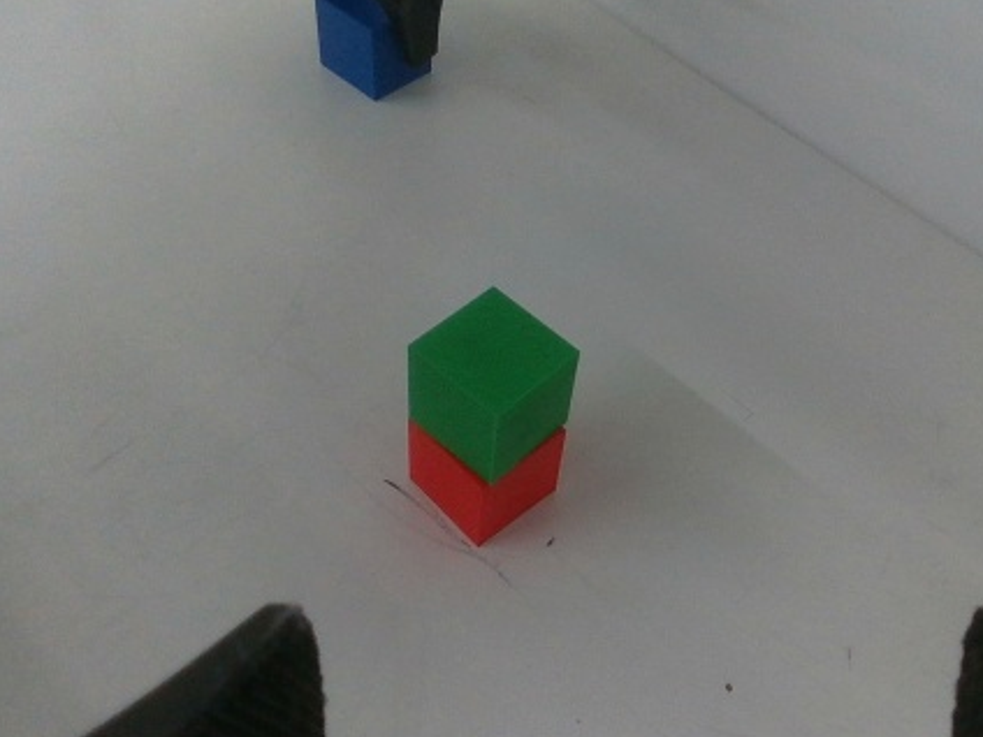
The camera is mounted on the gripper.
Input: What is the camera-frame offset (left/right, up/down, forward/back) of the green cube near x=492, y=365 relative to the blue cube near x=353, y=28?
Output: 10.0 centimeters to the right, 20.9 centimeters down, 21.1 centimeters back
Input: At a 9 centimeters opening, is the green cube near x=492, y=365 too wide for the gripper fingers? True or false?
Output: false
